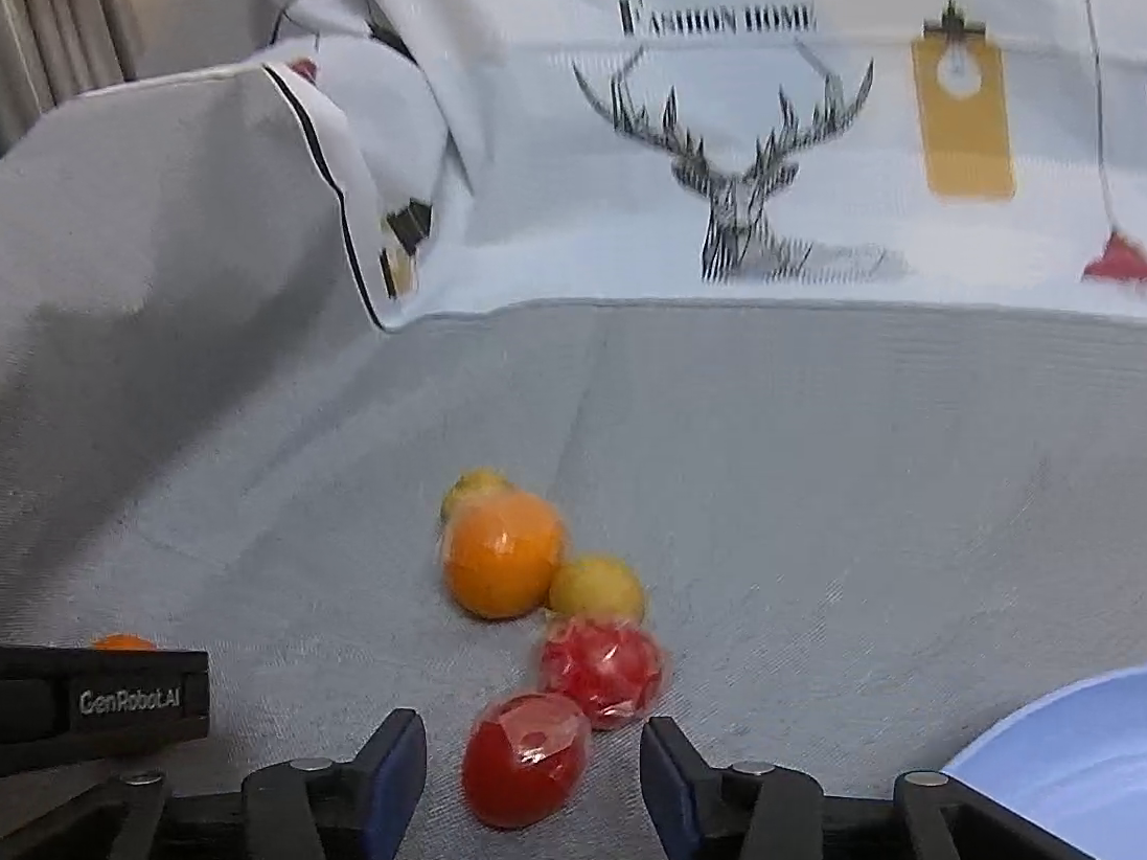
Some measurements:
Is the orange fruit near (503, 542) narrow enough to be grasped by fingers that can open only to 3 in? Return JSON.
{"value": true}
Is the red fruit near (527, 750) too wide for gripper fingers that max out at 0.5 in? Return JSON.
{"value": true}
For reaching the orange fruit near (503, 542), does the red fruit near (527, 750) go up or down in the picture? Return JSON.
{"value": "up"}
